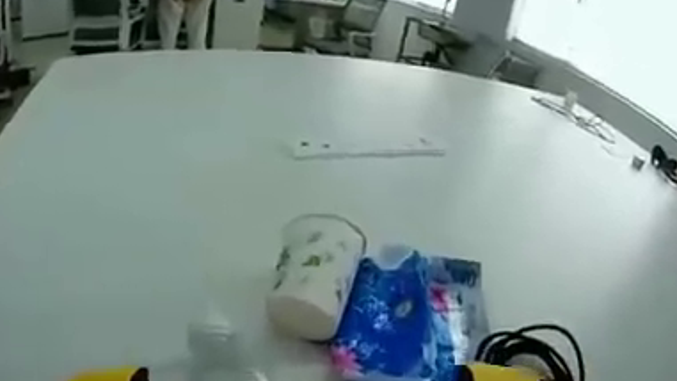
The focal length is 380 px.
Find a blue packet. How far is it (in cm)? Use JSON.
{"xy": [413, 326], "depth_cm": 25.4}
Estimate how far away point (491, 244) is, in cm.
40.9
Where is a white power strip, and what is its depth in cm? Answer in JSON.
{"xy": [368, 148], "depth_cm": 56.2}
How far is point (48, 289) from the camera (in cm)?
25.7
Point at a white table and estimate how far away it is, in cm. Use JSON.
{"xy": [150, 173], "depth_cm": 41.8}
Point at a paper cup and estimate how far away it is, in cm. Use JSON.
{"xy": [313, 276], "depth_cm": 25.0}
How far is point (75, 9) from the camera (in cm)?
193.0
